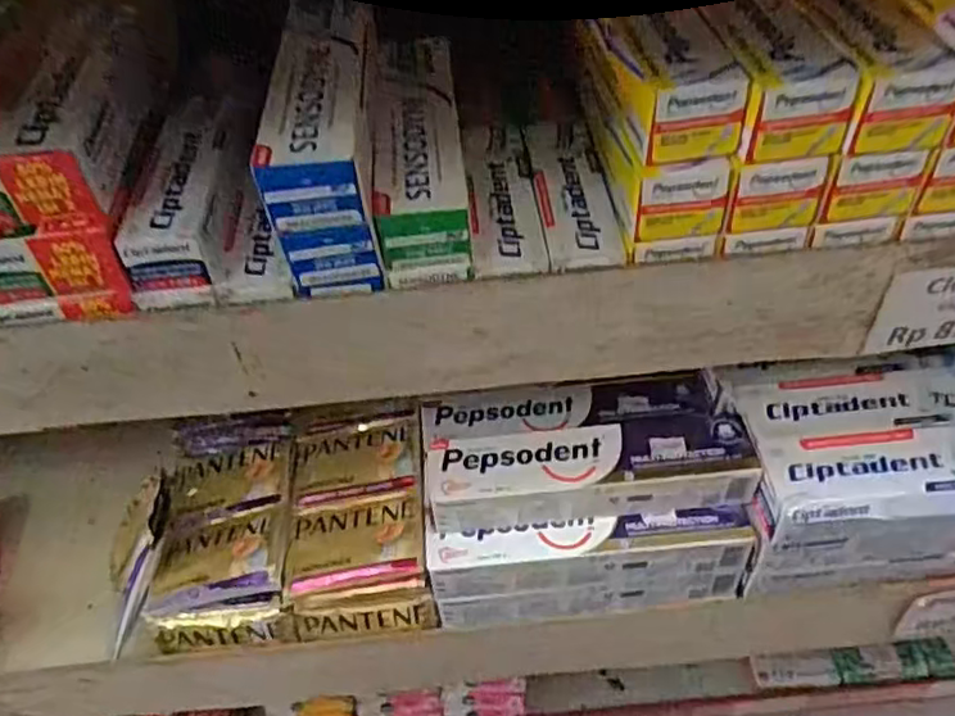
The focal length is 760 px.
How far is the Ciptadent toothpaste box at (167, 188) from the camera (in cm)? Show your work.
Edge pixels: (187, 98), (167, 307)
True size ≈ 11.4 cm
Apparent size = sqrt((187 - 167)^2 + (307 - 98)^2) = 210 px
Distance = focal length * true size / apparent size = 760 * 11.4 / 210 = 41.3 cm
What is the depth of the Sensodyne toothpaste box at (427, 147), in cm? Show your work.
Edge pixels: (405, 40), (429, 283)
True size ≈ 13.7 cm
Apparent size = sqrt((429 - 405)^2 + (283 - 40)^2) = 244 px
Distance = focal length * true size / apparent size = 760 * 13.7 / 244 = 42.7 cm
